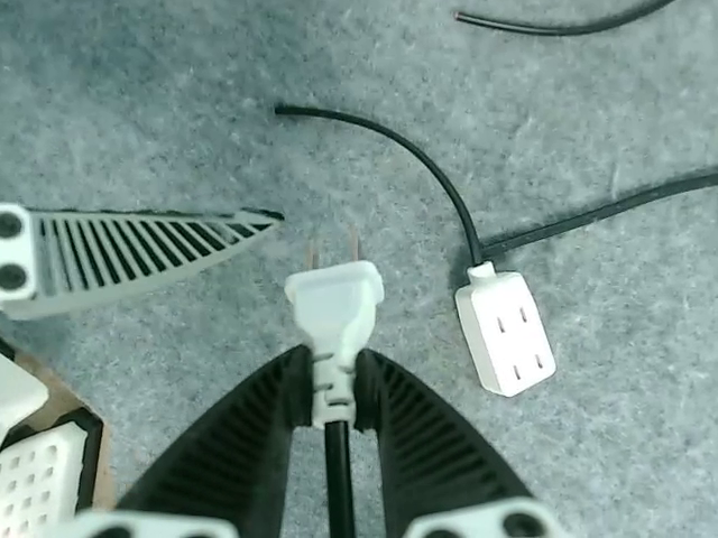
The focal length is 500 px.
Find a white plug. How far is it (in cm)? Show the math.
Location: (502, 325)
Edge pixels: (481, 265), (523, 389)
Apparent size = √((523 − 481)² + (389 − 265)²) = 131 px
Real size ≈ 5.5 cm
Distance = focal length × real size ÷ apparent size = 500 × 5.5 ÷ 131 = 21.0 cm
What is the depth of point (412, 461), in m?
0.09
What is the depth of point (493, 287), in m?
0.21
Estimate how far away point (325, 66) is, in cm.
22.9
